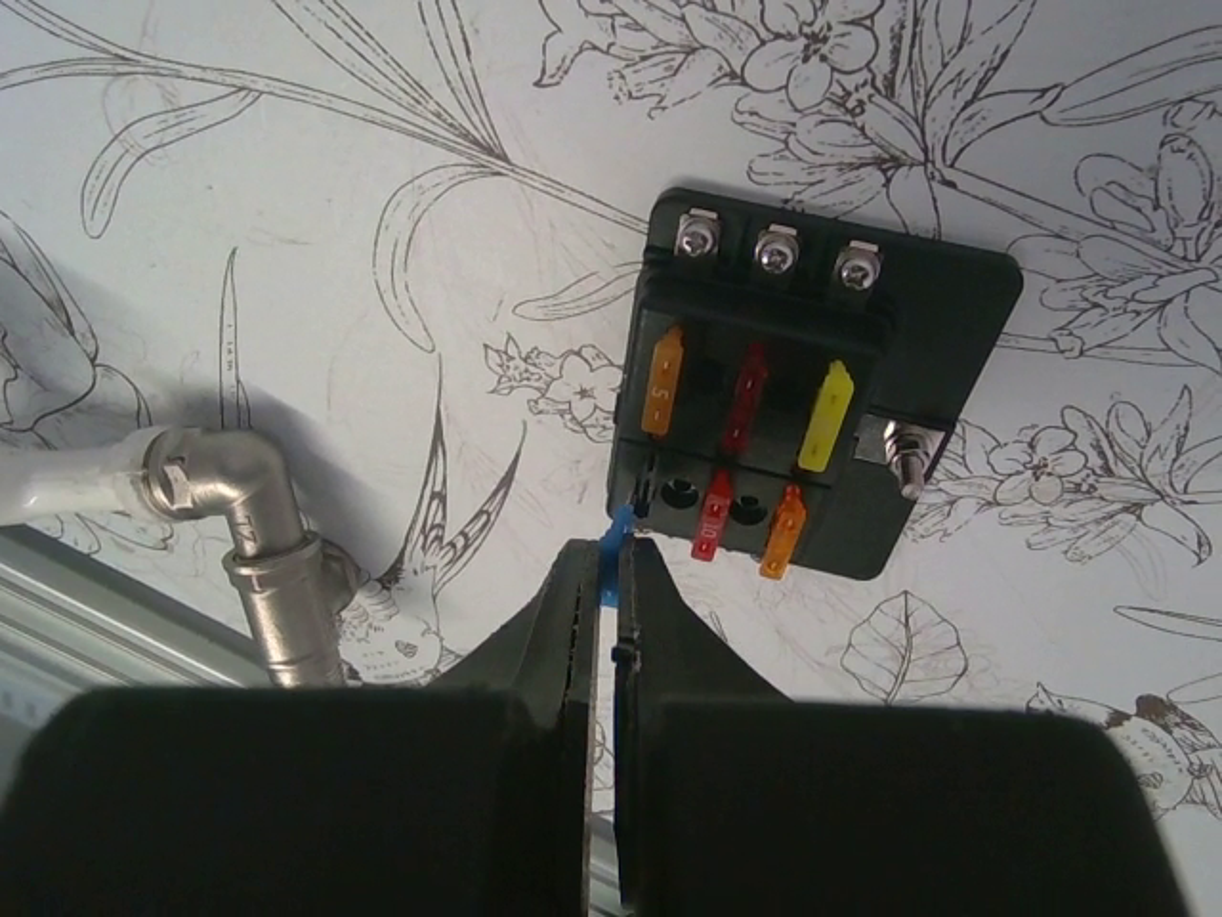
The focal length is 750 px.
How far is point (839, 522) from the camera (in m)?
0.178
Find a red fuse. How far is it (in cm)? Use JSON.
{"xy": [715, 511], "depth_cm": 15.5}
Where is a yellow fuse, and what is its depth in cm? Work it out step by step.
Location: (833, 400)
Endpoints: (808, 470), (845, 366)
Apparent span = √((845 − 808)² + (470 − 366)²) = 110 px
Real span ≈ 2.0 cm
Depth = focal length × real span / apparent span = 750 × 2.0 / 110 = 13.6 cm
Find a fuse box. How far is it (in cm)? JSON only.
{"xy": [808, 352], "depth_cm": 13.7}
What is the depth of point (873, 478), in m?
0.169
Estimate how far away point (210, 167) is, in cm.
16.3
